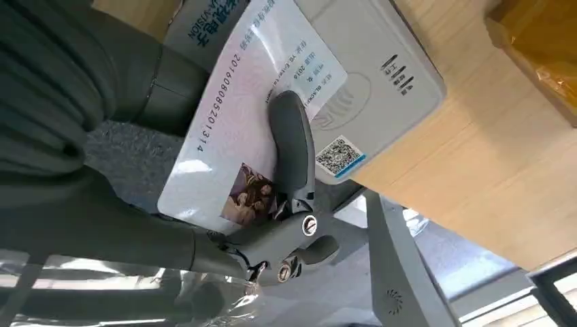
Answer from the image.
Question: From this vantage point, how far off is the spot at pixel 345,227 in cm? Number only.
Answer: 154

